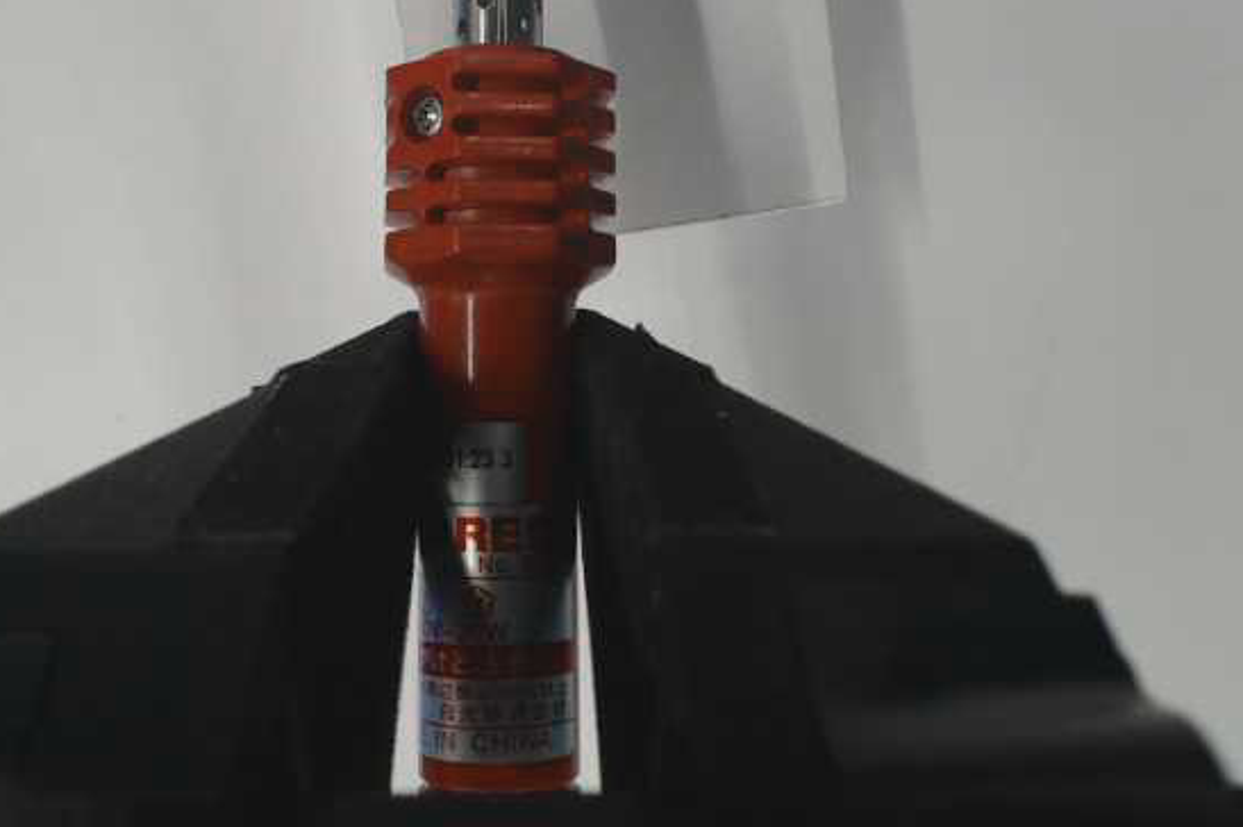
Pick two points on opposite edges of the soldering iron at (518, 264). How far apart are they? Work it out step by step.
Physical size ≈ 2.3 cm
Edges: (387, 264), (610, 264)
Size in pixels = 610 − 387 = 223 px
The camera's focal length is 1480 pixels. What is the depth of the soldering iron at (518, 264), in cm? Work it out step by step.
Depth = focal length × physical size / size in pixels = 1480 × 2.3 / 223 = 15.3 cm
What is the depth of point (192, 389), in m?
0.21
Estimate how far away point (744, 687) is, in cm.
7.2
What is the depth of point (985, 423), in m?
0.22
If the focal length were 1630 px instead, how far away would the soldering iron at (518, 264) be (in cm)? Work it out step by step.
Depth = focal length × physical size / size in pixels = 1630 × 2.3 / 223 = 16.8 cm
